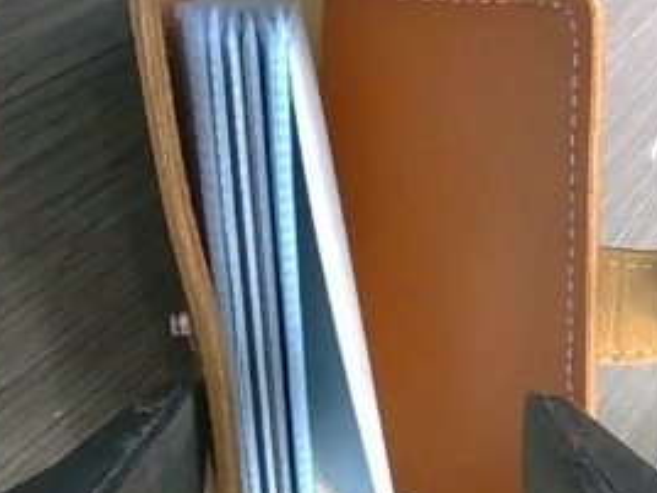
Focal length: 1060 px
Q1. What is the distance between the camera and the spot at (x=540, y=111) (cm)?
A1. 16.3

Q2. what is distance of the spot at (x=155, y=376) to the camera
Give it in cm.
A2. 19.7

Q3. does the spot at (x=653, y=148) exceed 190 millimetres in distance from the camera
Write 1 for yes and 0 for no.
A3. 1

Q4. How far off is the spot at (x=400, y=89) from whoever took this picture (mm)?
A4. 180

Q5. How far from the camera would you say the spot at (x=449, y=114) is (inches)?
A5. 6.9

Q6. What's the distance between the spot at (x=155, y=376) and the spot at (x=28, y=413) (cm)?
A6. 2.9

